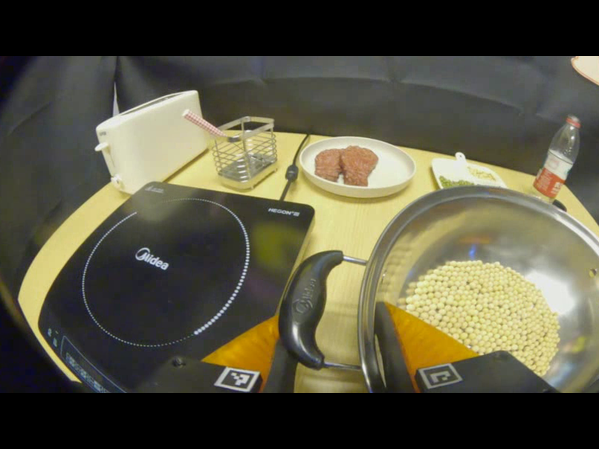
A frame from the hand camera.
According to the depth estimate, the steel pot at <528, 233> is 18 centimetres from the camera.
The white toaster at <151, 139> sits 36 centimetres from the camera.
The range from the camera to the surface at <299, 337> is 10 centimetres.
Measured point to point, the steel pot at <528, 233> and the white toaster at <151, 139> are 61 centimetres apart.
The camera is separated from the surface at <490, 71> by 29 centimetres.
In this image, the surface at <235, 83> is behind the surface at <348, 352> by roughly 33 centimetres.
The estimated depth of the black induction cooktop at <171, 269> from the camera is 21 centimetres.
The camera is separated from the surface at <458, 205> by 19 centimetres.
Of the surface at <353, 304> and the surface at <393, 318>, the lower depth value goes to the surface at <393, 318>.
